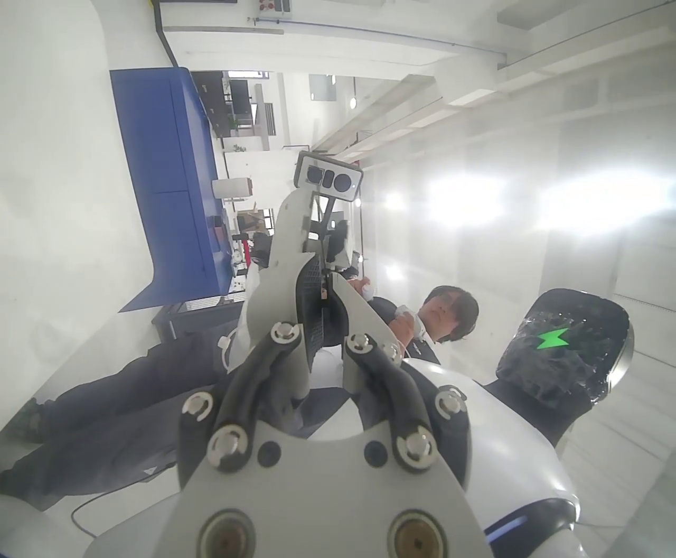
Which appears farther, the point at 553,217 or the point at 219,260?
the point at 553,217

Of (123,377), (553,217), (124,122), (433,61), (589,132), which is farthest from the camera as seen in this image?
(433,61)

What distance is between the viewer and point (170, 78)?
2.015 ft

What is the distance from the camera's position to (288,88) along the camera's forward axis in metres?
6.129

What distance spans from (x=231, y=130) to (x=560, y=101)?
21.658 ft

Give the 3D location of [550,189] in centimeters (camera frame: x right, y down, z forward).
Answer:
(333.7, -135.3, 360.6)

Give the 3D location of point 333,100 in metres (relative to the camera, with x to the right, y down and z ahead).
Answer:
(0.157, -4.778, 6.611)

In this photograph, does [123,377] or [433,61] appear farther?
[433,61]

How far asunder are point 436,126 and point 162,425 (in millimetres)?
6234

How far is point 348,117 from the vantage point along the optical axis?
6.297 metres

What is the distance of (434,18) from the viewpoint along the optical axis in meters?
3.617

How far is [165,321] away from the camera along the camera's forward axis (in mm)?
2030

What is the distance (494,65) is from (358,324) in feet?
18.063

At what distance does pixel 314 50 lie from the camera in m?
4.062

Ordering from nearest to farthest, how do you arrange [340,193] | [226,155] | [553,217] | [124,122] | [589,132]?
[340,193], [124,122], [589,132], [553,217], [226,155]

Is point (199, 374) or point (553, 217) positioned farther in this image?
point (553, 217)

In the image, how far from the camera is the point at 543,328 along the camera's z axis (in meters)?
0.423

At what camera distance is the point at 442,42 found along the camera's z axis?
3.857 m

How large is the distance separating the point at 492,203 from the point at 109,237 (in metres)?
5.296

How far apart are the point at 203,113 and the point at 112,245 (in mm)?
760

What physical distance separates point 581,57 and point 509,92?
3.547ft

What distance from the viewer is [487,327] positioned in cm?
480.1

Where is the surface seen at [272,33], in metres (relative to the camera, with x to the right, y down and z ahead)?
(-0.837, -3.747, 3.633)
